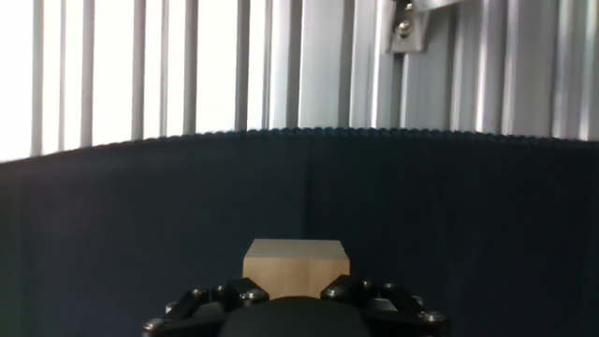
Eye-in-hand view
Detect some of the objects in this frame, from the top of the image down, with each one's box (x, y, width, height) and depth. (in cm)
metal bracket: [388, 0, 74, 53], 31.1 cm
dark blue fabric: [0, 129, 599, 208], 32.0 cm

